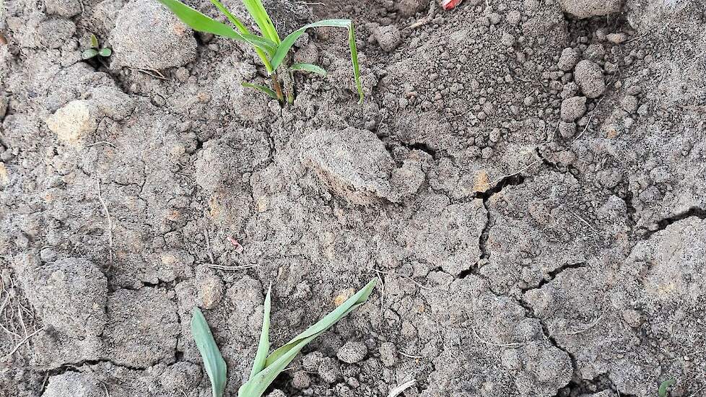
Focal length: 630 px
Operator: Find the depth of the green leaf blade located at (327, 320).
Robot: approximately 13.3 inches
